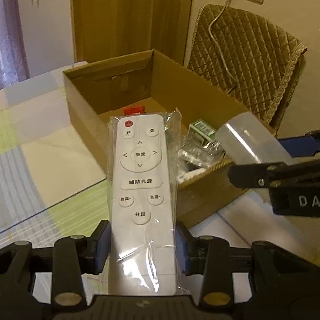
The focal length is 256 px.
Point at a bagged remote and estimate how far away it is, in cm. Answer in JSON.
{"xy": [141, 192], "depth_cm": 16.2}
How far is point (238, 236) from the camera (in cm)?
36.5
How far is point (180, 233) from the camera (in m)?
0.129
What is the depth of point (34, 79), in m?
0.670
